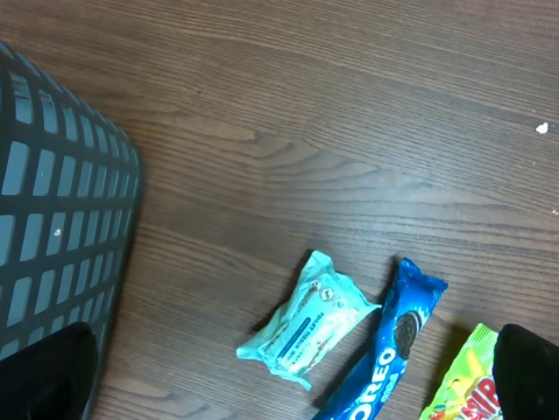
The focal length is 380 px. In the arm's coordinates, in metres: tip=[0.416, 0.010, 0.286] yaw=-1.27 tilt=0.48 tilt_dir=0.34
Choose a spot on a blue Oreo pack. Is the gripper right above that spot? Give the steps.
Blue Oreo pack: pixel (393, 348)
Going straight down, the gripper lands at: (293, 250)
Error right in the image ≈ 0.092 m
Error up in the image ≈ -0.083 m
Image right, in the arm's axes = (cos(yaw), sin(yaw)) = (cos(-1.27), sin(-1.27)) = (0.296, -0.955)
Image up, in the arm's axes = (-sin(yaw), cos(yaw)) = (0.955, 0.296)
Move = error right × image right + error up × image up = 0.092 × (0.296, -0.955) + (-0.083) × (0.955, 0.296) = (-0.052, -0.112) m
Goal = tip + move = (0.416, 0.010) + (-0.052, -0.112) = (0.364, -0.102) m
Distance to move = √((-0.052)² + (-0.112)²) = 0.123 m
Lined up (within 0.02 m)? 0.123 ≥ 0.02, so no
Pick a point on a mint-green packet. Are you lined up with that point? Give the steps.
Mint-green packet: pixel (310, 317)
Going straight down, the gripper lands at: (293, 250)
Error right in the image ≈ 0.016 m
Error up in the image ≈ -0.058 m
Image right, in the arm's axes = (cos(yaw), sin(yaw)) = (cos(-1.27), sin(-1.27)) = (0.296, -0.955)
Image up, in the arm's axes = (-sin(yaw), cos(yaw)) = (0.955, 0.296)
Move = error right × image right + error up × image up = 0.016 × (0.296, -0.955) + (-0.058) × (0.955, 0.296) = (-0.051, -0.032) m
Goal = tip + move = (0.416, 0.010) + (-0.051, -0.032) = (0.365, -0.022) m
Distance to move = √((-0.051)² + (-0.032)²) = 0.060 m
Lined up (within 0.02 m)? 0.060 ≥ 0.02, so no
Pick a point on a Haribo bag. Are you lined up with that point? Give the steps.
Haribo bag: pixel (465, 385)
Going straight down, the gripper lands at: (293, 250)
Error right in the image ≈ 0.162 m
Error up in the image ≈ -0.122 m
Image right, in the arm's axes = (cos(yaw), sin(yaw)) = (cos(-1.27), sin(-1.27)) = (0.296, -0.955)
Image up, in the arm's axes = (-sin(yaw), cos(yaw)) = (0.955, 0.296)
Move = error right × image right + error up × image up = 0.162 × (0.296, -0.955) + (-0.122) × (0.955, 0.296) = (-0.069, -0.191) m
Goal = tip + move = (0.416, 0.010) + (-0.069, -0.191) = (0.347, -0.181) m
Distance to move = √((-0.069)² + (-0.191)²) = 0.203 m
Lined up (within 0.02 m)? 0.203 ≥ 0.02, so no
